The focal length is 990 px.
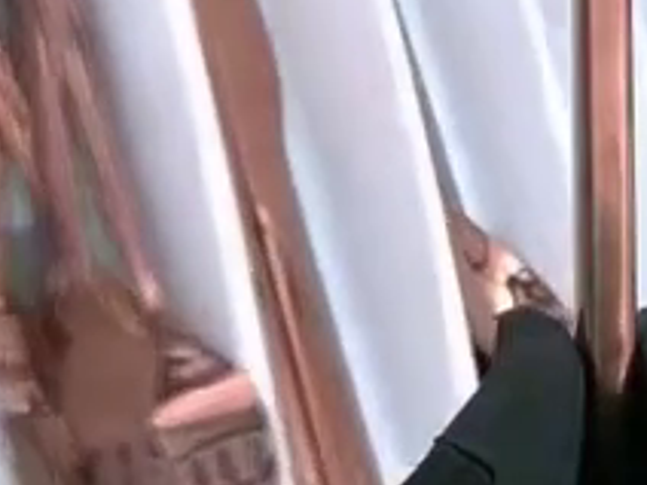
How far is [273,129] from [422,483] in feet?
0.625

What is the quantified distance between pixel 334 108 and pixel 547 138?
0.235 ft

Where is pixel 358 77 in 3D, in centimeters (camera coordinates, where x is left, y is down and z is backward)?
(-0.9, -4.1, -25.0)

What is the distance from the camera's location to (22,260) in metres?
0.199

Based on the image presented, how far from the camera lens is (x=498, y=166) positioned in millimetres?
291

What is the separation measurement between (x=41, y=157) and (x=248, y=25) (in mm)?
72

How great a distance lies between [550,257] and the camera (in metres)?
0.284

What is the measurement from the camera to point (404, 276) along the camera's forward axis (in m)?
0.244

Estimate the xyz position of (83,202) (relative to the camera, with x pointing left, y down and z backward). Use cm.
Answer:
(4.6, -0.8, -20.6)

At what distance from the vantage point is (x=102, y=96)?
210mm

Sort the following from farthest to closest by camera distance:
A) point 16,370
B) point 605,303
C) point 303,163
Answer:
point 303,163
point 16,370
point 605,303

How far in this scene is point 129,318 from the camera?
20.3 cm

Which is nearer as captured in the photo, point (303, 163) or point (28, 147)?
point (28, 147)

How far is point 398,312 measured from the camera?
9.69 inches

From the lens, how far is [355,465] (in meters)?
0.240

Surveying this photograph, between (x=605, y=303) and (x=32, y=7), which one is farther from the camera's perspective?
(x=32, y=7)

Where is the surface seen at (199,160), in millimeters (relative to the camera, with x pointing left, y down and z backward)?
(24, -17, -207)

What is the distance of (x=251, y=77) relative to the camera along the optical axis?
0.252 metres

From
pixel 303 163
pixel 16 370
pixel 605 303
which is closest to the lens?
pixel 605 303

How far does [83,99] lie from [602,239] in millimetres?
136

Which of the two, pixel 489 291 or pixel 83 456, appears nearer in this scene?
pixel 83 456

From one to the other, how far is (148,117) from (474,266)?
97 millimetres

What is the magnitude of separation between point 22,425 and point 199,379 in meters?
0.033
